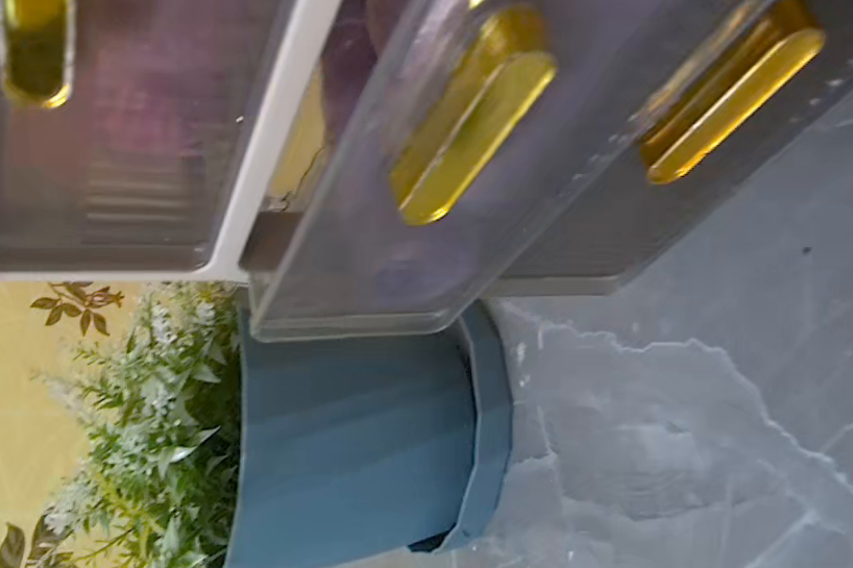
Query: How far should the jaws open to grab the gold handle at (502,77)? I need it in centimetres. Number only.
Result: 1.3
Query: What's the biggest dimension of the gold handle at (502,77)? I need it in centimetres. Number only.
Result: 4.5
